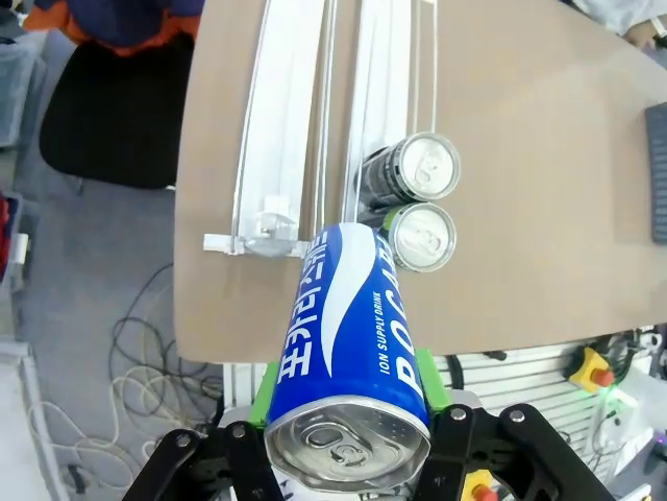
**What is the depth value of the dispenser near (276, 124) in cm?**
40.1

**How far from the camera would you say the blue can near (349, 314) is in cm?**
12.5

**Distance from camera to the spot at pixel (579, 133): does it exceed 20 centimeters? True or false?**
true

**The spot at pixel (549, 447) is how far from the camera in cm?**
7.8

